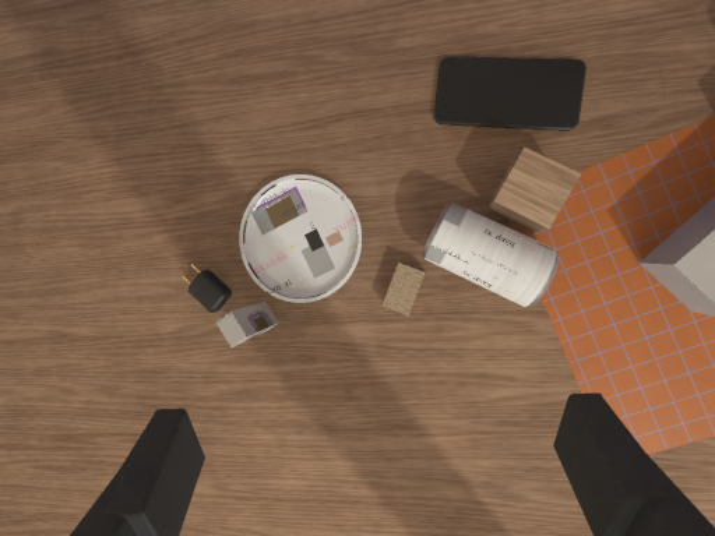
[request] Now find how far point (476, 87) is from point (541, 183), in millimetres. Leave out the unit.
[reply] 136
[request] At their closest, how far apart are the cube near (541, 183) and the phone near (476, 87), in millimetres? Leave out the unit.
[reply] 33
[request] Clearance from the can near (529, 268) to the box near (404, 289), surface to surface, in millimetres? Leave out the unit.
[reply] 14
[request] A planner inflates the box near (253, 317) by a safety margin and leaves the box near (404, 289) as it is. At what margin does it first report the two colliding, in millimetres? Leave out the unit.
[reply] 133
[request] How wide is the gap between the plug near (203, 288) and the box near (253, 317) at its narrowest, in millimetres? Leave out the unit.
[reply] 32
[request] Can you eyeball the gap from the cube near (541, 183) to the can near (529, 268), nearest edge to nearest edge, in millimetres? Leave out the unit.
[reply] 12
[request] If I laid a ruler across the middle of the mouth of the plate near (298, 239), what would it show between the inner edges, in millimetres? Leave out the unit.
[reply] 143
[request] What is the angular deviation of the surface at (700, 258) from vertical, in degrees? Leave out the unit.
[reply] 90
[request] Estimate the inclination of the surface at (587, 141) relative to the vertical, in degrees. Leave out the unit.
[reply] 90
